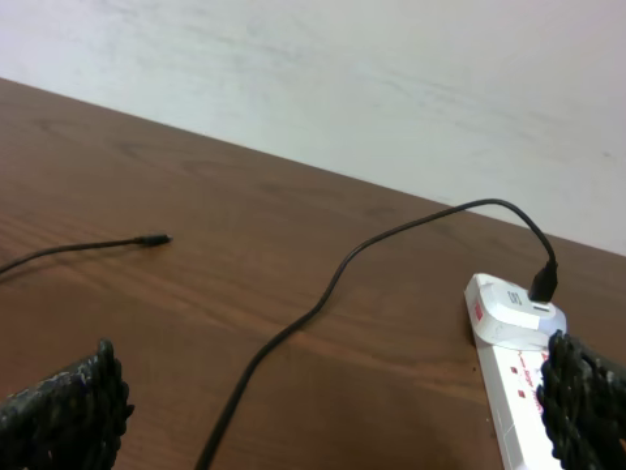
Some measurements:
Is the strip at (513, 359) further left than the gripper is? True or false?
False.
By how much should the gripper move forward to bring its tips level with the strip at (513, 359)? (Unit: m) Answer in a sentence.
For the fingertips to be even with the strip at (513, 359), the arm must advance 0.190 metres.
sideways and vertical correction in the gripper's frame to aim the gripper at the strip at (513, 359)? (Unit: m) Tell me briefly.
Move 0.146 metres to the right and 0.157 metres down.
